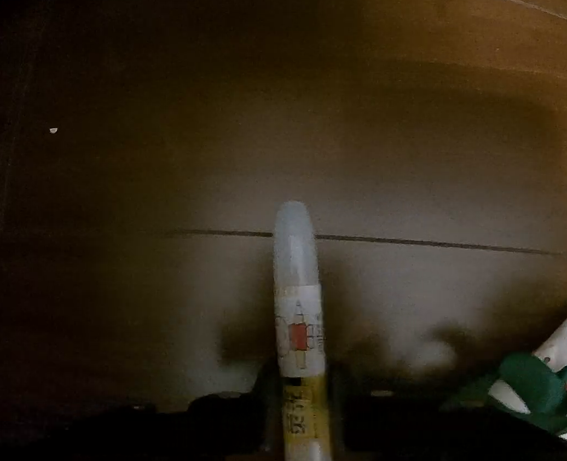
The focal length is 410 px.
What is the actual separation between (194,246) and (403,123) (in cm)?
9.1

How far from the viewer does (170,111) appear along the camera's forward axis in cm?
15.1

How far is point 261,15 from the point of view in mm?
153

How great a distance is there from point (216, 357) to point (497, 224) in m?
0.119

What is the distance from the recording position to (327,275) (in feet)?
0.474

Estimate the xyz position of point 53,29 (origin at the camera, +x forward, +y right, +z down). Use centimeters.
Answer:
(15.5, -11.0, -9.9)

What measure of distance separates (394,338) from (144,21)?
6.52 inches

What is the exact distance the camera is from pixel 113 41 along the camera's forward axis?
153mm

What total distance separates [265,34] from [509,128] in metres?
0.106

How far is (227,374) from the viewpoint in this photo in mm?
143

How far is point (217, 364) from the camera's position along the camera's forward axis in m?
0.143

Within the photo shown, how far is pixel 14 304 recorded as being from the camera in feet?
0.481

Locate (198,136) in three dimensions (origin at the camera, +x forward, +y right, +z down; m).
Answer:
(0.150, -0.032, -0.036)

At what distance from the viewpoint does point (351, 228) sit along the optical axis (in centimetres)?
14.6

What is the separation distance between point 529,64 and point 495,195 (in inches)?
2.65

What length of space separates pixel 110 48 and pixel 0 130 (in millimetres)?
64

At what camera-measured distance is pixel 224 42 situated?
0.152 m

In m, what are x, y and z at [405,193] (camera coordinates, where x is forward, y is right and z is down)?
(0.146, 0.045, -0.014)
